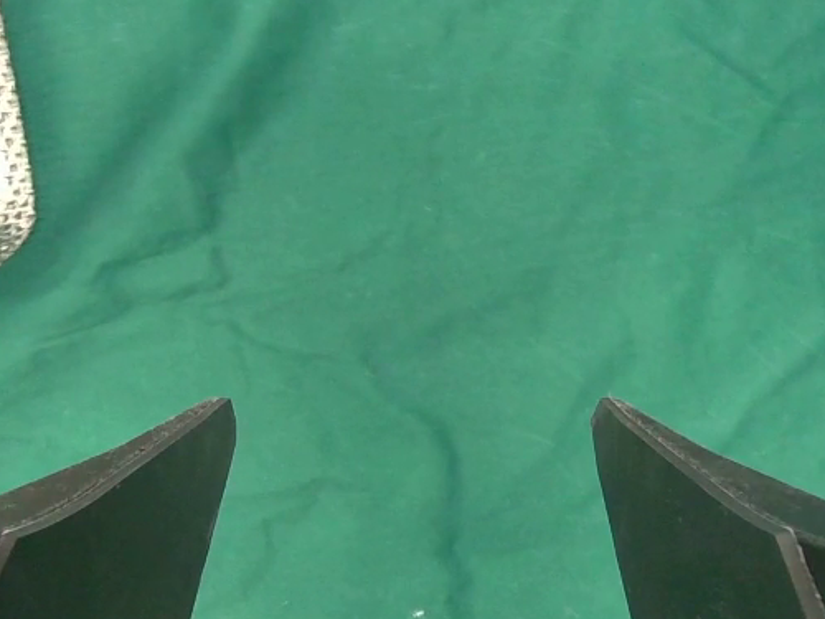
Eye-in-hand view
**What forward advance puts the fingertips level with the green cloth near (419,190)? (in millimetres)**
137 mm

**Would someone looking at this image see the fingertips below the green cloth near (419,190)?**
yes

